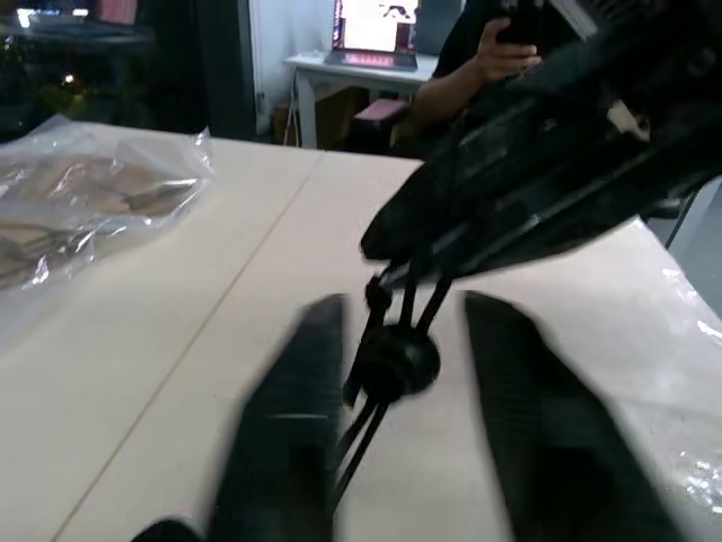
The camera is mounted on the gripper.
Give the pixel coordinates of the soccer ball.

The camera can't see the soccer ball from here.

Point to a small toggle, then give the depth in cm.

<397, 363>, 10.3 centimetres

